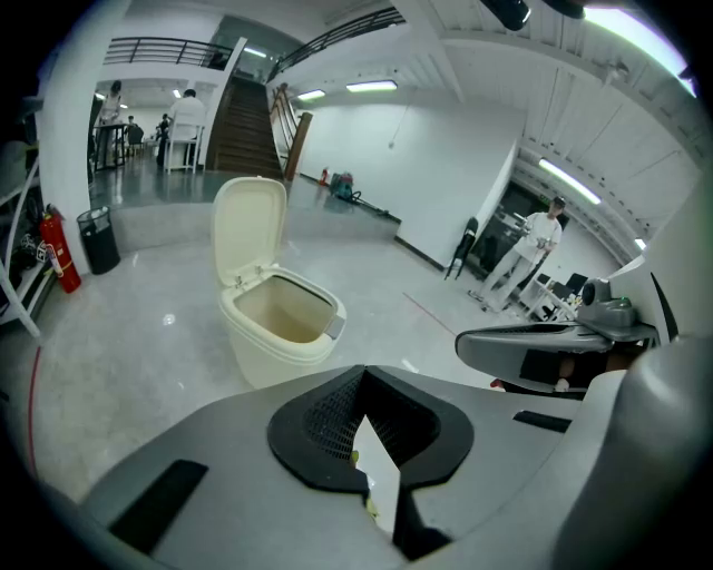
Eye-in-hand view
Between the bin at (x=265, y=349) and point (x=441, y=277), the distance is 238 centimeters.
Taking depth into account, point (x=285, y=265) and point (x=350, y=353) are 75 centimeters apart.
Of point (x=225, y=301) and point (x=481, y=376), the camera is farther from point (x=481, y=376).
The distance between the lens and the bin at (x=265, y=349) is 28 centimeters.
